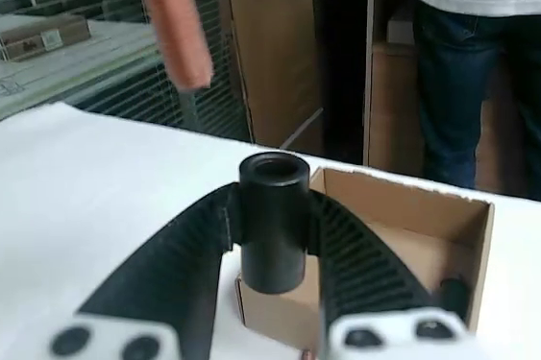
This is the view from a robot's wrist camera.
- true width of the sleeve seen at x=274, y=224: 2.0 cm
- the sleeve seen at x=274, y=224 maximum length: 4.6 cm
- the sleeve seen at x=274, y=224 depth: 12.7 cm
